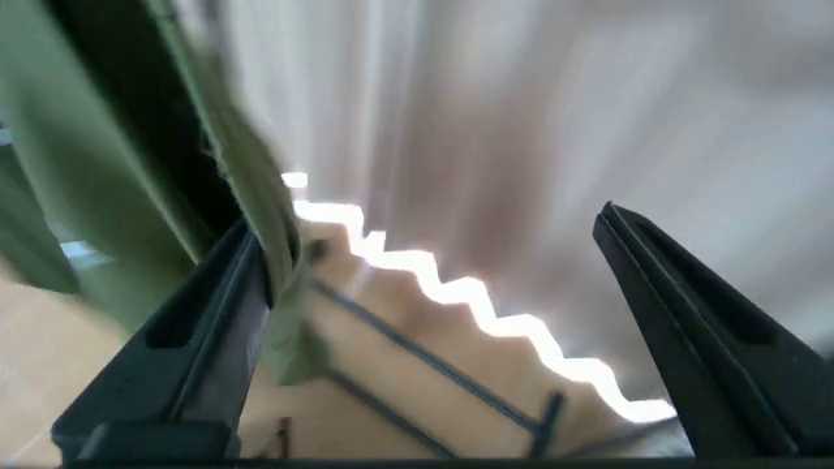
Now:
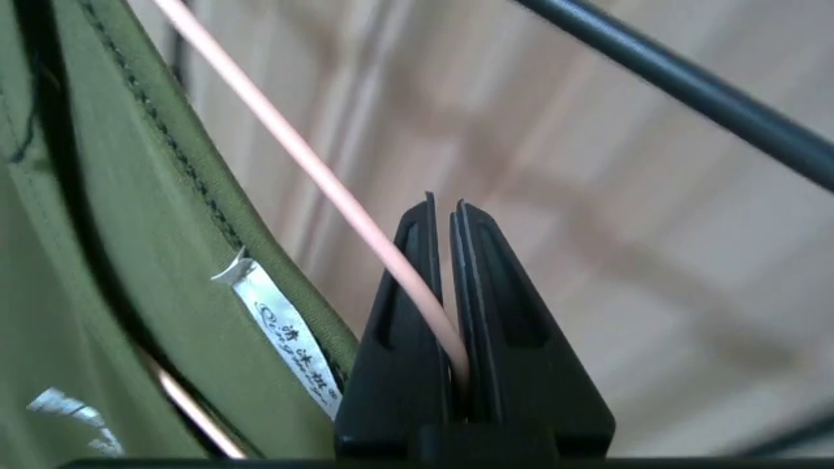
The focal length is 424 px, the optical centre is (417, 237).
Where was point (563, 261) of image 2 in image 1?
[708, 84]
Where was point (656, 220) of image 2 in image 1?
out of view
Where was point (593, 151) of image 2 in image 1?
out of view
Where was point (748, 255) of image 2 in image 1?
out of view
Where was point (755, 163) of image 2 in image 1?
out of view
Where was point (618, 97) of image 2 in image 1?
out of view
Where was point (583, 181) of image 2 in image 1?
out of view
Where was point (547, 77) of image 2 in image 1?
out of view
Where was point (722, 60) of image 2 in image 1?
out of view
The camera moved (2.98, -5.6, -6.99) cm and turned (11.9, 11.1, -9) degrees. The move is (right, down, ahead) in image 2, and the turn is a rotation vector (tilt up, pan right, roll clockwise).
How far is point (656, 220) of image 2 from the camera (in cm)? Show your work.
Match in image 1: out of view, so can't triangulate
Estimated depth ~ 52.7 cm
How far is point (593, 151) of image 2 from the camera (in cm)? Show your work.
Match in image 1: out of view, so can't triangulate
Estimated depth ~ 51.9 cm
